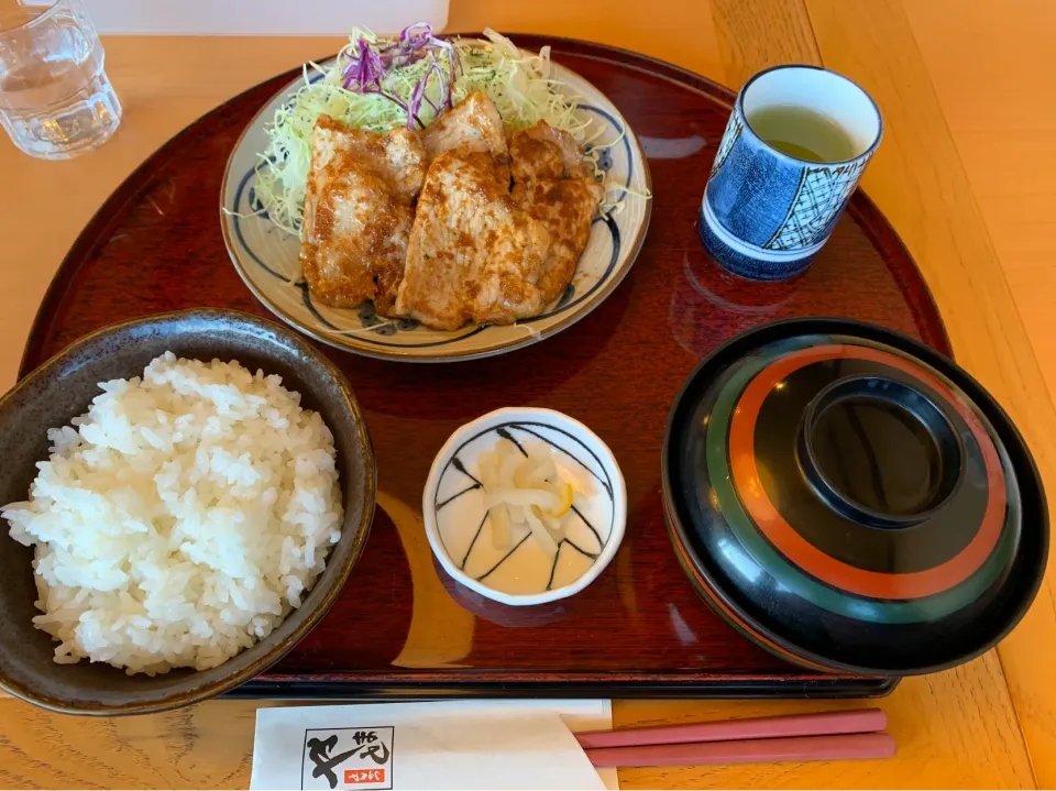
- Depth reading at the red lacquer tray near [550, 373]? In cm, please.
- Looks like 41.9 cm.
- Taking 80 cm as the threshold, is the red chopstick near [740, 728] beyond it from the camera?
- no
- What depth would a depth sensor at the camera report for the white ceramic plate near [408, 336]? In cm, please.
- Roughly 41.4 cm.
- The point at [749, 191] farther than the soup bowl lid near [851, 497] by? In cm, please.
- The point at [749, 191] is farther by 10.1 cm.
